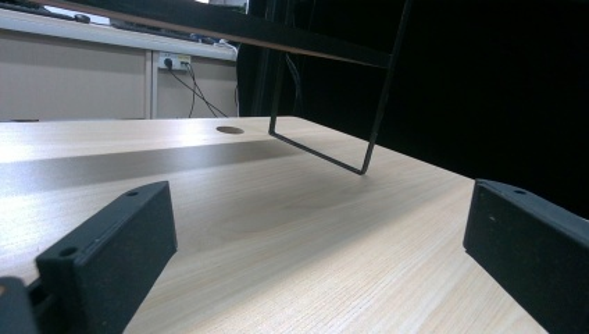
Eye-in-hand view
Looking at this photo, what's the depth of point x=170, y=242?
The camera is 89 millimeters from point x=170, y=242.
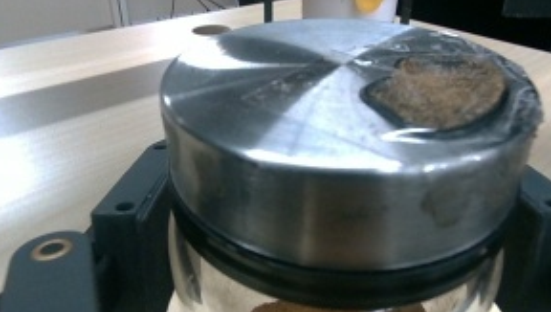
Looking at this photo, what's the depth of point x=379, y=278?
The camera is 60 millimeters from point x=379, y=278.
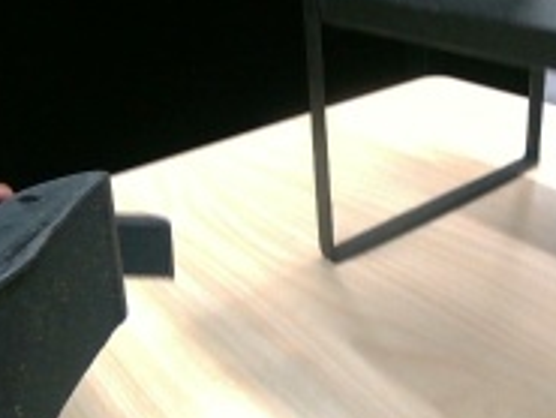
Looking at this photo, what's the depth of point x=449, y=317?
The camera is 365 millimeters from point x=449, y=317.
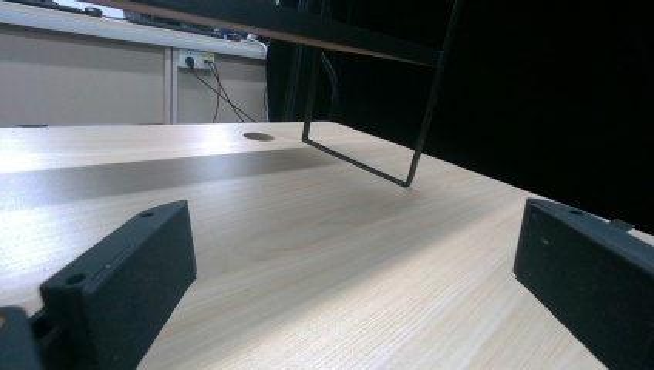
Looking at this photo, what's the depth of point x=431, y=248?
The camera is 314 millimeters from point x=431, y=248.
